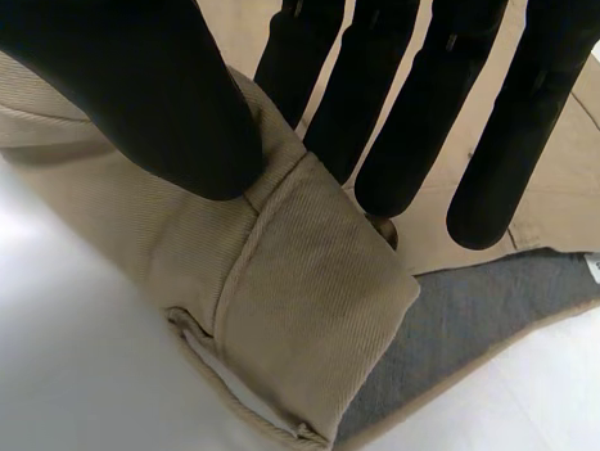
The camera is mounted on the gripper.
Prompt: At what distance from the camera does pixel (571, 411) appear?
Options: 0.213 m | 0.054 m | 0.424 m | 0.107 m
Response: 0.213 m

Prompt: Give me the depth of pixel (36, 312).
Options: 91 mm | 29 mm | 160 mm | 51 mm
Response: 160 mm

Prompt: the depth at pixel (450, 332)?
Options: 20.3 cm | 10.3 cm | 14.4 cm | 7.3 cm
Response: 20.3 cm

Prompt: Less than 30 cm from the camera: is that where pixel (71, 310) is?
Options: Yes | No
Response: Yes

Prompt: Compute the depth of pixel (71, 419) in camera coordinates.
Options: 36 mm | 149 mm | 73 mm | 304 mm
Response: 149 mm

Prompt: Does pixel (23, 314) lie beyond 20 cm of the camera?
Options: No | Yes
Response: No

